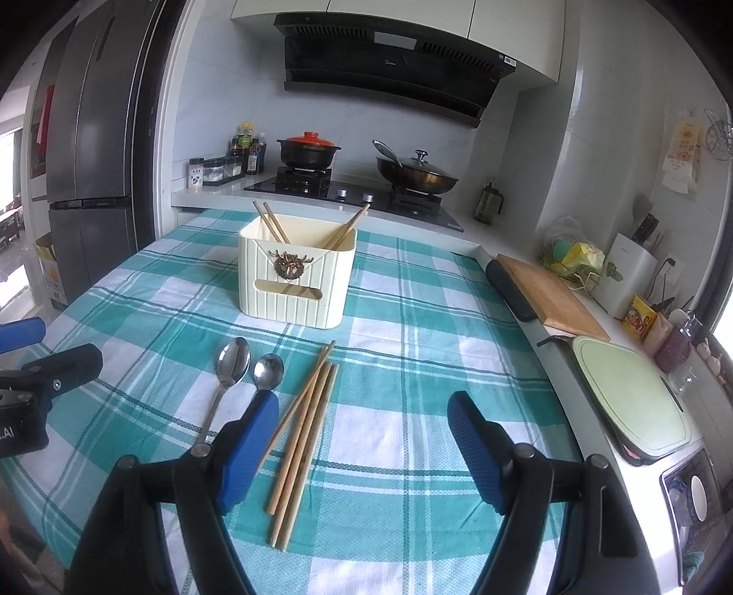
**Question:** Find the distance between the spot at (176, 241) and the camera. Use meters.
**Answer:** 0.567 meters

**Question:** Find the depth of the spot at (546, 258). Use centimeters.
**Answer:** 80.9 centimeters

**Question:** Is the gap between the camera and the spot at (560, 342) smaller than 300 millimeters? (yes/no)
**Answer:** no

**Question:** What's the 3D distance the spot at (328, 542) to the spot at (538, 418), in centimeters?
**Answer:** 32.9 centimeters

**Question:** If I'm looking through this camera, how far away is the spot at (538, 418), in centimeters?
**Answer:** 33.6 centimeters

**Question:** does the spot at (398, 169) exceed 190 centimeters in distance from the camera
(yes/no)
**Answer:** no

